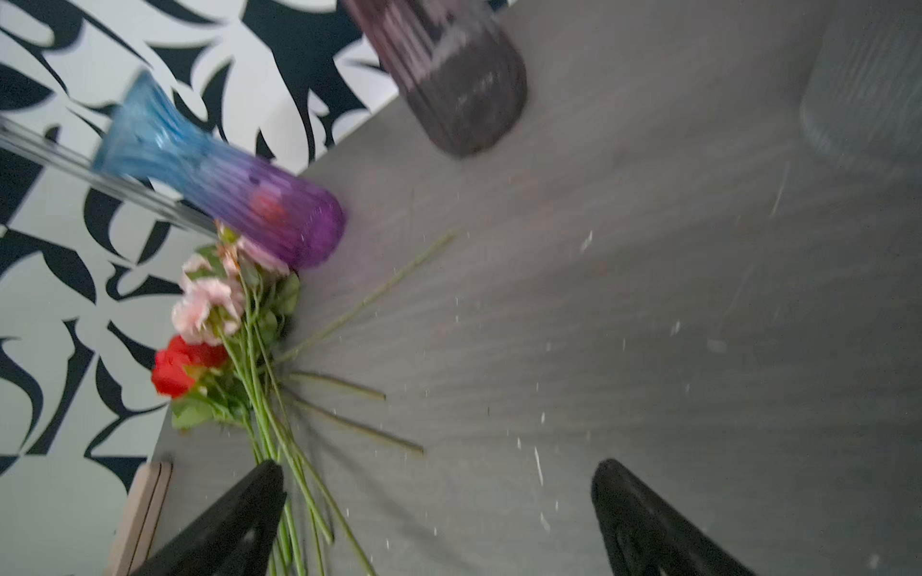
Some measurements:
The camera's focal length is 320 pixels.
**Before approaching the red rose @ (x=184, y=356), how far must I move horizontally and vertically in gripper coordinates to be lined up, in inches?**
left by 11.6 inches and down by 5.6 inches

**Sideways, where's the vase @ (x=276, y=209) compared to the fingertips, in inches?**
left by 7.4 inches

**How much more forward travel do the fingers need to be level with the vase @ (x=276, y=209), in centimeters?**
31.2 centimeters

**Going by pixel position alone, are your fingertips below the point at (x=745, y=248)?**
yes

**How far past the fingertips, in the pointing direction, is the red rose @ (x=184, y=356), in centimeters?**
24.0 centimeters

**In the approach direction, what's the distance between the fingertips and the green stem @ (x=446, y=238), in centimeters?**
23.6 centimeters

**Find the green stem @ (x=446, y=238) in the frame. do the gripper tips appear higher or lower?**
lower

